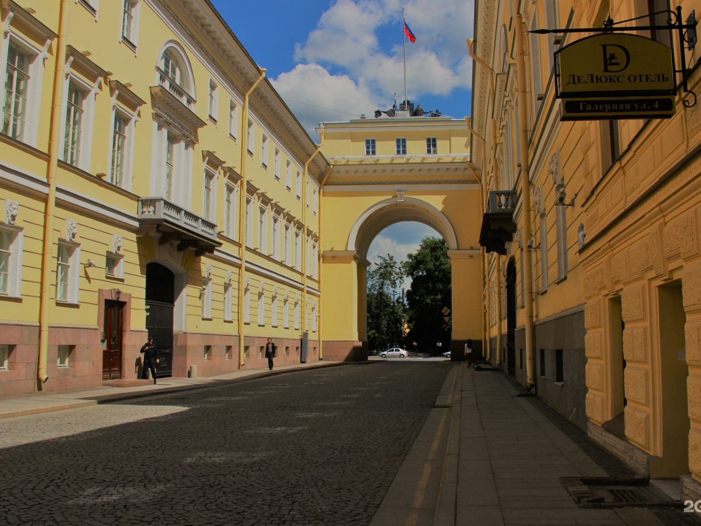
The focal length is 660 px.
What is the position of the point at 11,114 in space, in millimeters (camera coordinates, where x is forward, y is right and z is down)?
(15282, -7908, -3467)

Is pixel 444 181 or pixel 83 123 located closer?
pixel 83 123

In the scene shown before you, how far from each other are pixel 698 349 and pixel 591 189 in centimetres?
431

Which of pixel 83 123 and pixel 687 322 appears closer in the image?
pixel 687 322

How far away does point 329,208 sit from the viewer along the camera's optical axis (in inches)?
1891

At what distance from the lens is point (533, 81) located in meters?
15.2

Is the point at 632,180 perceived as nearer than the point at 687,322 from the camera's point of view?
No

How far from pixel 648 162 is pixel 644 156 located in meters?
0.15

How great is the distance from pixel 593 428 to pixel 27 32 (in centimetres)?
1505

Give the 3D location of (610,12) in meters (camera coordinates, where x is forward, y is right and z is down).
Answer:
(7.58, 2.96, -2.85)

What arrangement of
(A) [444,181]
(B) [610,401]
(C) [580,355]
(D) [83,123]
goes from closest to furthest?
(B) [610,401] < (C) [580,355] < (D) [83,123] < (A) [444,181]

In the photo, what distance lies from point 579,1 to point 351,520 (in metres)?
7.34

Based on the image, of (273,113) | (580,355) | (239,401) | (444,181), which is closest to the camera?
(580,355)

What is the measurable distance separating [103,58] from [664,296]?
1746 centimetres

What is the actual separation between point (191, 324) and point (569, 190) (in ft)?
55.8

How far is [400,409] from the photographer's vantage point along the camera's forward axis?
13333 mm

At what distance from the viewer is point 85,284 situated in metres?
17.9

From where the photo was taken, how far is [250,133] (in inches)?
1268

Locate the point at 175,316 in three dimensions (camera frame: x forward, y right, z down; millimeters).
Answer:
(24045, -6415, 1964)

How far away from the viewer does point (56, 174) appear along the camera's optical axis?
16.4 m

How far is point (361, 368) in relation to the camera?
33515mm

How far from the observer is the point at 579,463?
6.90 metres

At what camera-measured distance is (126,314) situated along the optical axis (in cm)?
2005
